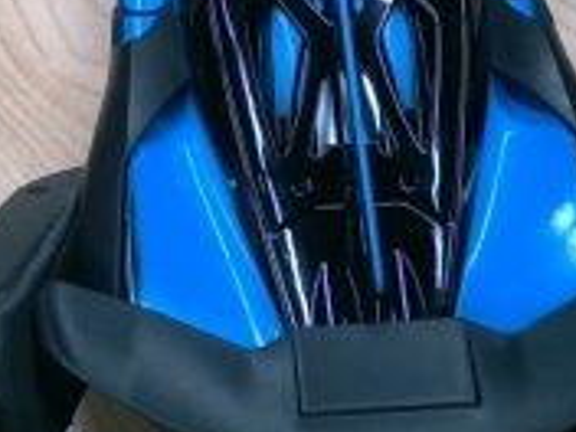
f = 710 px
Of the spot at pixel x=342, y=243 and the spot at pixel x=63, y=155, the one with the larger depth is the spot at pixel x=63, y=155.
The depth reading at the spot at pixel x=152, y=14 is 83 mm.
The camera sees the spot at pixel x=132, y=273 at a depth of 70 mm.
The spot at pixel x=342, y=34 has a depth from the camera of 75 mm.
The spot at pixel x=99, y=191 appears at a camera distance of 74 mm.
